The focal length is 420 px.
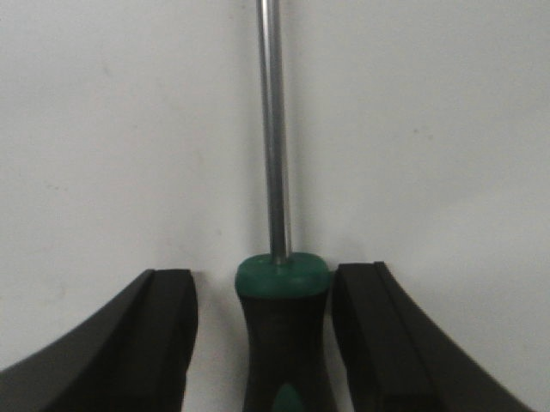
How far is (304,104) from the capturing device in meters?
0.12

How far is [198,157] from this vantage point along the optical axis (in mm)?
120

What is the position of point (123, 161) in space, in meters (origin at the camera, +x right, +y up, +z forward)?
(-0.040, 0.007, 0.121)

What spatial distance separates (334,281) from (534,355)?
6.3 cm

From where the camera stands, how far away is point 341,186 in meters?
0.12

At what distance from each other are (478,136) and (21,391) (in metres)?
0.12

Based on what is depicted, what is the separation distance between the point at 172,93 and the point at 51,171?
0.137 feet

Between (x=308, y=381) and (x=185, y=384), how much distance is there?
0.03m

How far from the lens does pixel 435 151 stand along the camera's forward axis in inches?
4.58

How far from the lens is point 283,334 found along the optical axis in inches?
4.21

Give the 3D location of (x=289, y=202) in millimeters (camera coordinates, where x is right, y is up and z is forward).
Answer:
(7, -4, 117)

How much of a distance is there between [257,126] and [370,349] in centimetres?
6.4

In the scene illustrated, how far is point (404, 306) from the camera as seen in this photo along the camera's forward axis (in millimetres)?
94

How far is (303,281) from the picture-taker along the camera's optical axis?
108mm

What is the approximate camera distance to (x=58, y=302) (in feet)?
0.42

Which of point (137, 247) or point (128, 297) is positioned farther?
point (137, 247)

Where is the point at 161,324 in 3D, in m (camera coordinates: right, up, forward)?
(-0.022, -0.029, 0.089)

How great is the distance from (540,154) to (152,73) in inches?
4.22

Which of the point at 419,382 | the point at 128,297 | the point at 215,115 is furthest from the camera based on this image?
the point at 215,115

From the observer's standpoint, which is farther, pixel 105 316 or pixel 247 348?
pixel 247 348

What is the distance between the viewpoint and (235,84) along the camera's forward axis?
0.12 m

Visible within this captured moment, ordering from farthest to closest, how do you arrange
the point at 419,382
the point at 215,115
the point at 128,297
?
the point at 215,115 > the point at 128,297 > the point at 419,382
